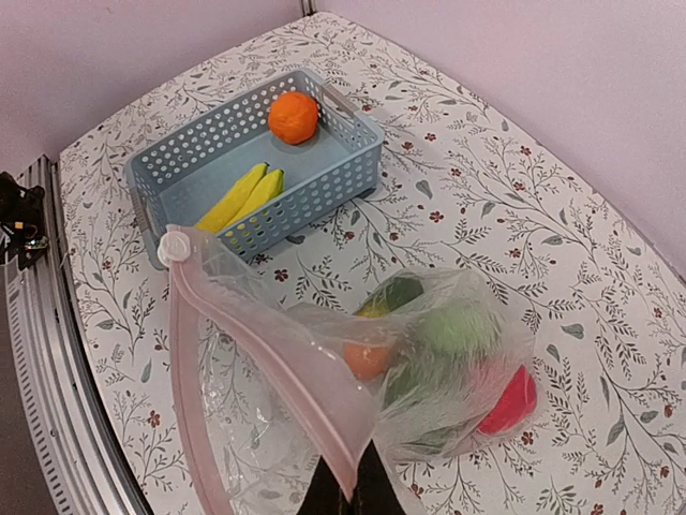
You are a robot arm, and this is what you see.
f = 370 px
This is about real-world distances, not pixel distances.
The straight-line distance between the point at (60, 471) and the point at (621, 34) is 87 cm.
Between the point at (621, 34) and the point at (310, 63), the more distant from the lens is the point at (310, 63).
Between the point at (299, 15) and the point at (383, 97), the one that comes first in depth is the point at (383, 97).
The actual distance between the point at (299, 15) and the point at (173, 90) is close to 40 cm.
Comparing the point at (333, 111) and the point at (173, 90), the smaller distance from the camera belongs to the point at (333, 111).
Between the point at (333, 111) and the point at (310, 63), the distance is 24 cm.
Seen from the camera, the point at (60, 471) lies at a depth of 31 cm.
